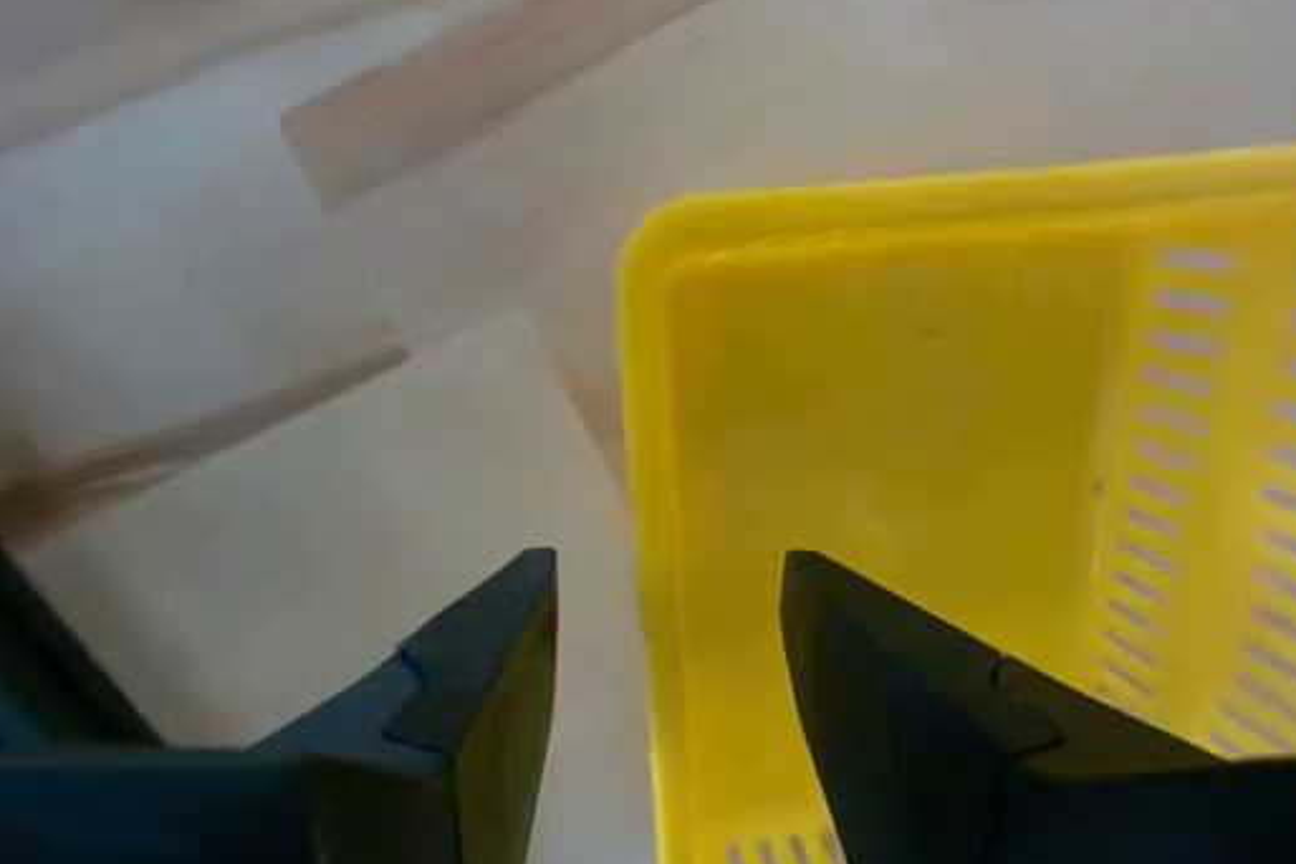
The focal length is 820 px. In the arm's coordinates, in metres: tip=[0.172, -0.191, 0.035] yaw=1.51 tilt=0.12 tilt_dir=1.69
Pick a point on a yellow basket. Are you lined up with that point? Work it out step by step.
Yellow basket: pixel (1026, 387)
Going straight down, the gripper lands at: (626, 446)
Offset right in the picture ≈ 0.076 m
Offset up in the picture ≈ 0.014 m
Picture right, in the arm's axes = (cos(yaw), sin(yaw)) = (cos(1.51), sin(1.51)) = (0.061, 0.998)
Picture up, in the arm's axes = (-sin(yaw), cos(yaw)) = (-0.998, 0.061)
Move = offset right × picture right + offset up × picture up = 0.076 × (0.061, 0.998) + 0.014 × (-0.998, 0.061) = (-0.009, 0.077) m
Goal = tip + move = (0.172, -0.191) + (-0.009, 0.077) = (0.163, -0.114) m
Distance to move = √((-0.009)² + 0.077²) = 0.078 m
Lined up (within 0.02 m)? 0.078 ≥ 0.02, so no
